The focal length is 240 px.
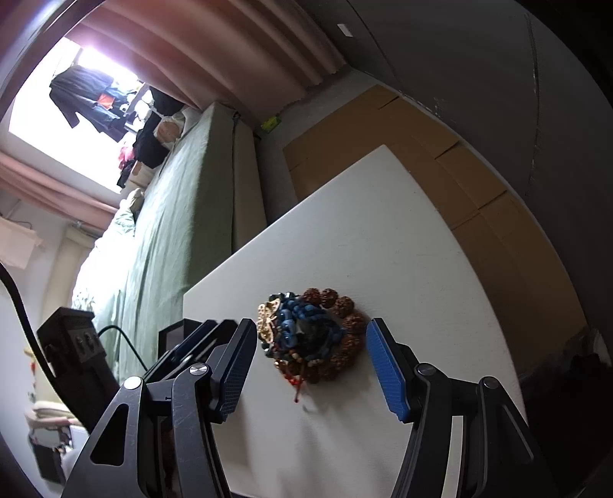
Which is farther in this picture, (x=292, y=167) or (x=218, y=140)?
(x=292, y=167)

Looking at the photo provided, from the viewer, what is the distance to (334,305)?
206 mm

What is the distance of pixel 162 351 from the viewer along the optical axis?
1.024 feet

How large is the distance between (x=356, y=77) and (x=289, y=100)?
0.467m

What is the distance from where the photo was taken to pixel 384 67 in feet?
2.506

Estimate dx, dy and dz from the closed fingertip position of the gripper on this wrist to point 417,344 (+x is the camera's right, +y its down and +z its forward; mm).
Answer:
(84, 27, 37)

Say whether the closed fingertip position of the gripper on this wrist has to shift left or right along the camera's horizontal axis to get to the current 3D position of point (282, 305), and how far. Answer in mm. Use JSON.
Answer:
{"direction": "left", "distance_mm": 26}

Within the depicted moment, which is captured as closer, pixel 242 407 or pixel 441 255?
pixel 441 255

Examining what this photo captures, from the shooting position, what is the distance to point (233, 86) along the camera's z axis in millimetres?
1125

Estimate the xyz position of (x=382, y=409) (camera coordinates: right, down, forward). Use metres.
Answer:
(0.060, 0.121, 0.162)

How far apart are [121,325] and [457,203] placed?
1.414m

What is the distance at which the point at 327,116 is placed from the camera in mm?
1116

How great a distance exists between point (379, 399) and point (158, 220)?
3.210 ft

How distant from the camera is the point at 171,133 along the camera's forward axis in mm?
1318

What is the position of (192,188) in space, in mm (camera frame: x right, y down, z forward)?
(-371, -238, 657)

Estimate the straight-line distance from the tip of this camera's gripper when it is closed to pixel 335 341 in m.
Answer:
0.079

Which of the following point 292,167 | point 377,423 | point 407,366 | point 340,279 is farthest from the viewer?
point 292,167

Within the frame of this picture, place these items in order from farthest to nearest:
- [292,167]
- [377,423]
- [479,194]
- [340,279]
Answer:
1. [292,167]
2. [479,194]
3. [340,279]
4. [377,423]

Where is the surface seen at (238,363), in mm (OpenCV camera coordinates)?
(-29, 41, 87)

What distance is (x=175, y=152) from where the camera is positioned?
1.197 metres

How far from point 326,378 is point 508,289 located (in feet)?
1.767

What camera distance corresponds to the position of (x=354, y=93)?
3.478 ft

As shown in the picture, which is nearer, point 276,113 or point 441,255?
point 441,255

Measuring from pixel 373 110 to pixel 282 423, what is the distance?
1.194 m

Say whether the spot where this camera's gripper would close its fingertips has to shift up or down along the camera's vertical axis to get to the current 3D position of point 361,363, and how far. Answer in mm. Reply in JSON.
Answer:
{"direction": "down", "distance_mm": 50}

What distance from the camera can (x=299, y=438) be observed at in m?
0.192

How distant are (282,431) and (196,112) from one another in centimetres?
168.3
